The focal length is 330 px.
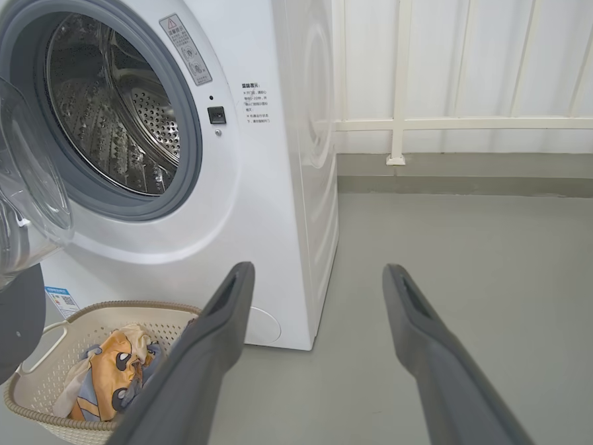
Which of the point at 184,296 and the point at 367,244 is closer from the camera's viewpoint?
the point at 184,296

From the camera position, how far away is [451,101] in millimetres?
1151

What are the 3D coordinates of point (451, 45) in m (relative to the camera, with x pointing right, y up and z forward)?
(0.518, 0.592, 1.062)

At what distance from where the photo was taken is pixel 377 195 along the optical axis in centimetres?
123.1

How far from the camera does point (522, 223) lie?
0.971 metres

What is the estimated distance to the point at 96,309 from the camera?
0.630 m

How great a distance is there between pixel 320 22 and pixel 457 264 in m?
0.651

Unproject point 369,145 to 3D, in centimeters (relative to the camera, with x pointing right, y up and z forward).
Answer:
(29.3, 30.9, 130.4)

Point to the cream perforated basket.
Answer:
[40,410]

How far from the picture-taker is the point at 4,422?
0.583 metres

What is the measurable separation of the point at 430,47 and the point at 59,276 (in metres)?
1.232

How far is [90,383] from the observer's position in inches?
22.03

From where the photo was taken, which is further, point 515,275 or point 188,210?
point 515,275

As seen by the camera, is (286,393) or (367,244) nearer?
(286,393)

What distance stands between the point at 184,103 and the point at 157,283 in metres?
0.342

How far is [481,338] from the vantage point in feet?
2.080

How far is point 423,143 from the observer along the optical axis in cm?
132.4

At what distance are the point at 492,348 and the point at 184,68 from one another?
70.1cm
